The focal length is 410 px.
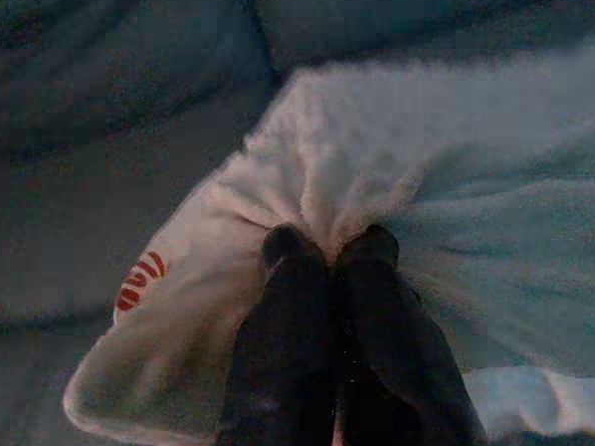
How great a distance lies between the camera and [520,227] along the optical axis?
0.100 meters

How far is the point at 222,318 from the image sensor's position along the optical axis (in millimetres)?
89

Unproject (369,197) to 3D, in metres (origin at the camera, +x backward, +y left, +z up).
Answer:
(-0.100, -0.018, 0.006)

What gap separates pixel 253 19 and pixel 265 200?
440 mm

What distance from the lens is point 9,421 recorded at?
273mm

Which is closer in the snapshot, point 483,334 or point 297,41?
point 483,334

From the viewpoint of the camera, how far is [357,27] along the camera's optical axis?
45.1 centimetres

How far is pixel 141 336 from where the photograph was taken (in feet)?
0.246

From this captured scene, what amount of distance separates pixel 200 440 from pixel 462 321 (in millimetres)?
59

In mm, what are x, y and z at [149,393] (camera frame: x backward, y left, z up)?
(-72, 26, -30)

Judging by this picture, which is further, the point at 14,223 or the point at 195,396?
the point at 14,223

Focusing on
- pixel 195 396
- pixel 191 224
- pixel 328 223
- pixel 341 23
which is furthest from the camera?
pixel 341 23

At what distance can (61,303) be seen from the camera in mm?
351

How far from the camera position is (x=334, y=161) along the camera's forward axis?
0.364 feet

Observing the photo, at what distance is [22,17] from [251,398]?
596 millimetres

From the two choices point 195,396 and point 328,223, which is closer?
point 195,396

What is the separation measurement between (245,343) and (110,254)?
13.57 inches

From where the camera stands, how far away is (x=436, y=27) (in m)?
0.428

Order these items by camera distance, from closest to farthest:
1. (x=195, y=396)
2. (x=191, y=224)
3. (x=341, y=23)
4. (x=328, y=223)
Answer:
(x=195, y=396), (x=328, y=223), (x=191, y=224), (x=341, y=23)

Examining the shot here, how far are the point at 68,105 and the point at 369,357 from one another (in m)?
0.594

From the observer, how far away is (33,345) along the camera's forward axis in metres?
0.325

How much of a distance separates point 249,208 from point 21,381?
0.283 metres

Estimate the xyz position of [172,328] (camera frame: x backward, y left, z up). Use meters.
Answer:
(-0.077, 0.024, -0.020)
